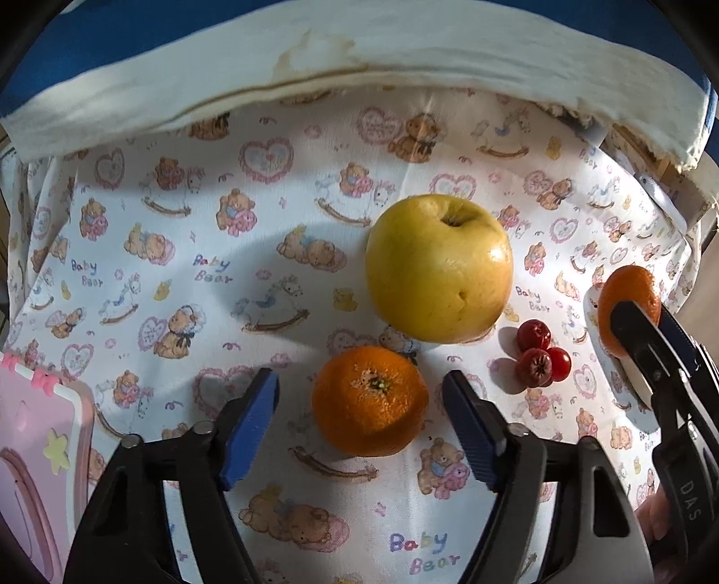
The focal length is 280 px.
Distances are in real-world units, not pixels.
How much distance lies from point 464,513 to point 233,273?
7.90 inches

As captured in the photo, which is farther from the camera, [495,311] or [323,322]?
[323,322]

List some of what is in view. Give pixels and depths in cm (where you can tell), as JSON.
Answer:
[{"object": "big yellow apple", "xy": [438, 269], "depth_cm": 11.6}, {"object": "orange", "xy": [369, 399], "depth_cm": 9.8}, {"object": "bear-print cloth", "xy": [180, 269], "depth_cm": 17.1}, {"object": "pink box", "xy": [40, 449]}]

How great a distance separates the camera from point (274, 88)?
7.3cm

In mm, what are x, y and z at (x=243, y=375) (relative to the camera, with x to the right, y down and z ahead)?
(-60, 40, 133)

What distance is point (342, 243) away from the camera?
0.639 feet

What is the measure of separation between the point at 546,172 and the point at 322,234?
0.180 metres

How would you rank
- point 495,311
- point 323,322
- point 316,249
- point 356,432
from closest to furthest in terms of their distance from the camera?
1. point 356,432
2. point 495,311
3. point 323,322
4. point 316,249

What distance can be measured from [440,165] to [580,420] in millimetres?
215

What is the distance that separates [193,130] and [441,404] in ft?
0.737

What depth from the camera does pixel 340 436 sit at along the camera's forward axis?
98 millimetres

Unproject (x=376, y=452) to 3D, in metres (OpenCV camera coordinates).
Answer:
(0.007, 0.062, 0.099)

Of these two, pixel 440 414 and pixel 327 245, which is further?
pixel 327 245

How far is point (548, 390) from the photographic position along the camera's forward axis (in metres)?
0.156

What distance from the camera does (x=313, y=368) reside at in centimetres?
14.4

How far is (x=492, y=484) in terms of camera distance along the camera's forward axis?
6.2 centimetres

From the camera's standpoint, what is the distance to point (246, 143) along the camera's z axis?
0.143 metres

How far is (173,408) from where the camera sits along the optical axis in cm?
11.2
